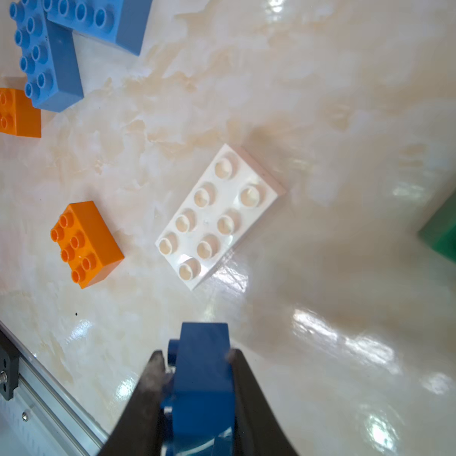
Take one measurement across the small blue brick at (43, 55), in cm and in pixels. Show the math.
Actual size ≈ 3.7 cm
Endpoints: (20, 60), (74, 49)
Size in pixels = √((74 - 20)² + (60 - 49)²) = 55 px
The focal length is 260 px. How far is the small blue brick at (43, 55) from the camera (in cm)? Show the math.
Distance = focal length · actual size / size in pixels = 260 · 3.7 / 55 = 17.5 cm
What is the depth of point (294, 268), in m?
0.121
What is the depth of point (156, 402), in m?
0.065
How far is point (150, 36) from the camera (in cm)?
14.4
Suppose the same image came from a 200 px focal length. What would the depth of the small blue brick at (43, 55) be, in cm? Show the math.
Distance = focal length · actual size / size in pixels = 200 · 3.7 / 55 = 13.5 cm
